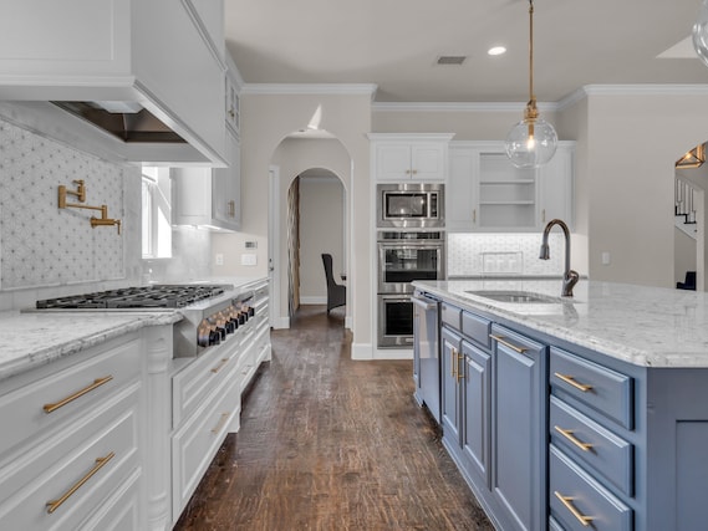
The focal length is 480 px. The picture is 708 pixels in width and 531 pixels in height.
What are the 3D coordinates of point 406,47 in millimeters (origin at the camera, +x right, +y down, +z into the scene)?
(456, -1914, 4253)

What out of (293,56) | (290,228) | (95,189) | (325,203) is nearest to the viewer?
(95,189)

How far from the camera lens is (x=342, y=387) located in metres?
4.03

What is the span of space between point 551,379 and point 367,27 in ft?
11.0

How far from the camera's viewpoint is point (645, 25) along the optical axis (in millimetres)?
3947

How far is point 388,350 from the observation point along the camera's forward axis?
16.8 ft

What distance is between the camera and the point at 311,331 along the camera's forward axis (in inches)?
272

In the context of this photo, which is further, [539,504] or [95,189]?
[95,189]

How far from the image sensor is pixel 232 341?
2.66 metres

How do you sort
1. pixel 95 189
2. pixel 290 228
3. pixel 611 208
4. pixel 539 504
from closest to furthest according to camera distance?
pixel 539 504 → pixel 95 189 → pixel 611 208 → pixel 290 228

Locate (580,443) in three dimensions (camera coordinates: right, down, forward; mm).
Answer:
(578, 455, 1253)

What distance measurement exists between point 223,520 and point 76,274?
1247mm

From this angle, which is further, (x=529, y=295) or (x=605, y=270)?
(x=605, y=270)

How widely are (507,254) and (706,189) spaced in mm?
3796

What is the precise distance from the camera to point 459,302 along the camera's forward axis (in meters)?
2.32

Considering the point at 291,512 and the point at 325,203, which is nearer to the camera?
the point at 291,512

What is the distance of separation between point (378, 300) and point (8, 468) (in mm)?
4340

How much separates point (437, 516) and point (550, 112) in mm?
5233

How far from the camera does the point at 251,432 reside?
118 inches

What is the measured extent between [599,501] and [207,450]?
1652 millimetres

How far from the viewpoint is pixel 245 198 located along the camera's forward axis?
16.8 feet

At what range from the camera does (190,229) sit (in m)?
3.88

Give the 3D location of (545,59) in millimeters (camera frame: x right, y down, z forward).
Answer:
(1778, -1921, 4547)
